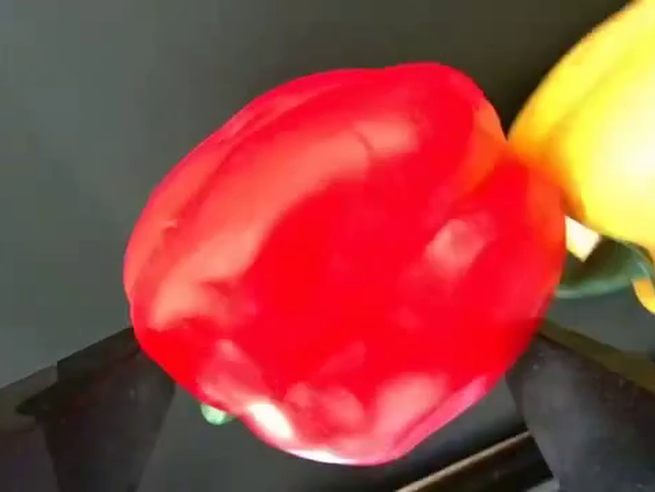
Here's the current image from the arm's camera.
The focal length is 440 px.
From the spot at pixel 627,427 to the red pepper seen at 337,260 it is 5.3 centimetres.
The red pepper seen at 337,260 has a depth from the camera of 6.9 centimetres.
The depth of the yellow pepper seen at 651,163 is 8.4 centimetres.
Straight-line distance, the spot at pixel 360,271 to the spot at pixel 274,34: 7.4 centimetres.
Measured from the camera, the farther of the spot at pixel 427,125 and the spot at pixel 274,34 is the spot at pixel 274,34.
